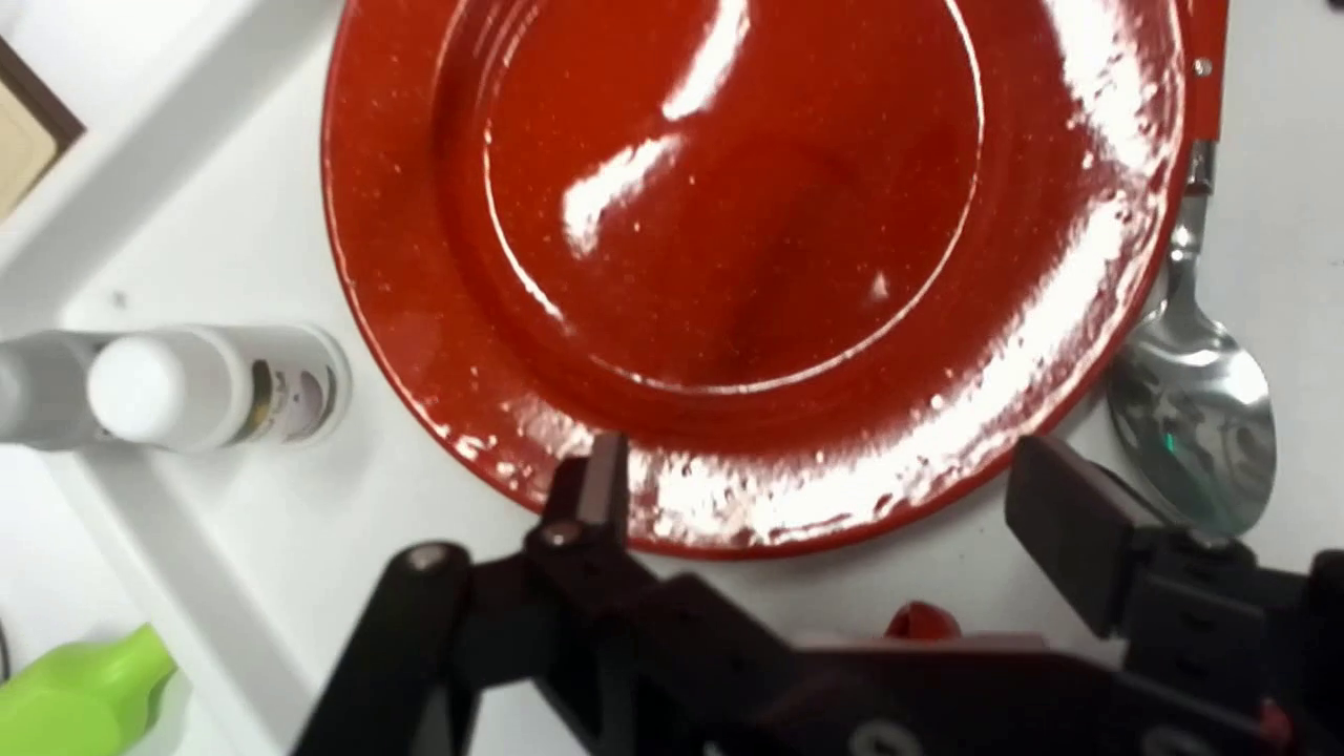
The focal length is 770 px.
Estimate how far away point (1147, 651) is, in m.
0.088
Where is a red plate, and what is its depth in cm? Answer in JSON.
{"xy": [749, 229], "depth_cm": 24.5}
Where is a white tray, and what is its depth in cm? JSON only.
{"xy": [165, 232], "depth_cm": 29.5}
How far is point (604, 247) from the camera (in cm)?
25.4
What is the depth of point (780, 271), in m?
0.243
